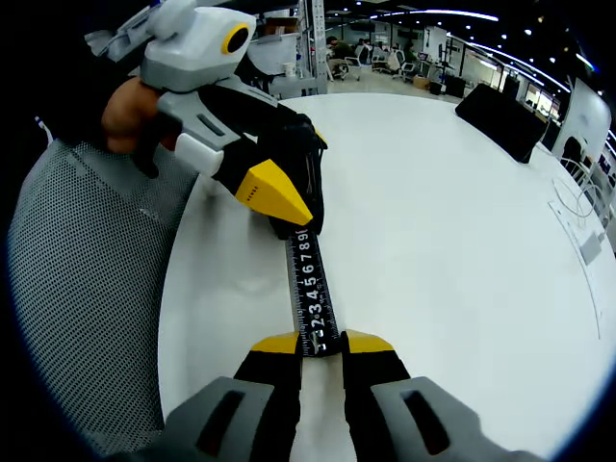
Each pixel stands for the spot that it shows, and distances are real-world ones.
distance from the spot at (481,186) to the spot at (267,289)	28.8 cm.
which nearer the spot at (300,218) or the spot at (481,186)	The spot at (300,218).
camera range to the spot at (489,247)	15.1 cm.
straight-line distance the spot at (489,247) to the spot at (225,280)	25.0 cm.
